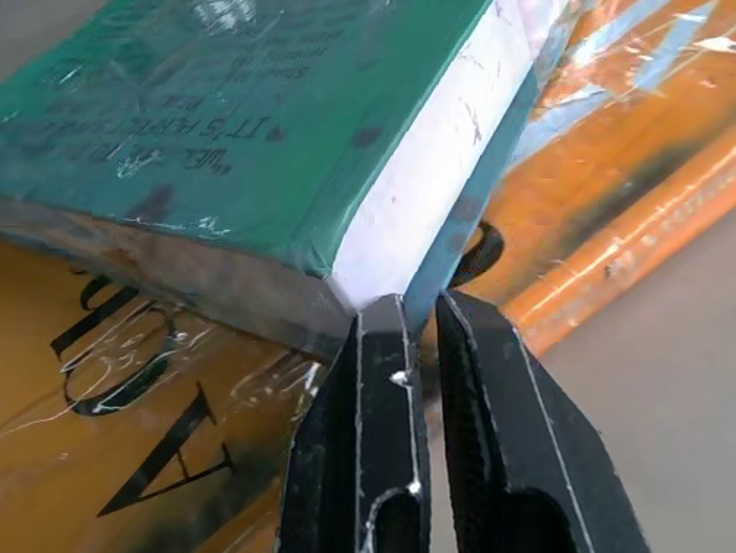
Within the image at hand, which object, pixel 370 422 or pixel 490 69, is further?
pixel 490 69

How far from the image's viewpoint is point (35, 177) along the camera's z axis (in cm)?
13.6

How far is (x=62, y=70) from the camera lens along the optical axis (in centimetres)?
18.7

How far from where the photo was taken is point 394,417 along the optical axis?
0.214 feet

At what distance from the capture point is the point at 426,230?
0.105 meters

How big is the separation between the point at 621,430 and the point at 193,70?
123 mm

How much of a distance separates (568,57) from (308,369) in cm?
9.7

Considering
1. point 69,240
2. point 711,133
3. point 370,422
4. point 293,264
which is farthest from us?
point 69,240

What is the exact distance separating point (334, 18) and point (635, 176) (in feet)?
0.244

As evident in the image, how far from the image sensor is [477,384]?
0.069 m

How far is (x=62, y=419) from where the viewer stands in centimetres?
12.9

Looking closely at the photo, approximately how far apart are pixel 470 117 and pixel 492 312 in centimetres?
4.8

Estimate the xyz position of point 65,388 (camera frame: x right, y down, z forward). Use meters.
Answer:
(-0.071, 0.026, 0.135)

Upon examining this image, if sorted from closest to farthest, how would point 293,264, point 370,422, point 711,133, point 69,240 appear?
point 370,422 < point 293,264 < point 711,133 < point 69,240

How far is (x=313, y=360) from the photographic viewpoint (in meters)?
0.117

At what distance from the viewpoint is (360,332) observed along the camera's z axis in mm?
79

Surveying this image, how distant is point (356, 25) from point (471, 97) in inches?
1.27

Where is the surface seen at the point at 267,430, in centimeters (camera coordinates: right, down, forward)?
(-1.9, 2.9, 11.1)

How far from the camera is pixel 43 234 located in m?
0.149

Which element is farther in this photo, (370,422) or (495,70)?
(495,70)

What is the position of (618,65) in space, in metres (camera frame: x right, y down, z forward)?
(0.059, -0.049, 0.132)

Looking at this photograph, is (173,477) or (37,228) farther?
(37,228)
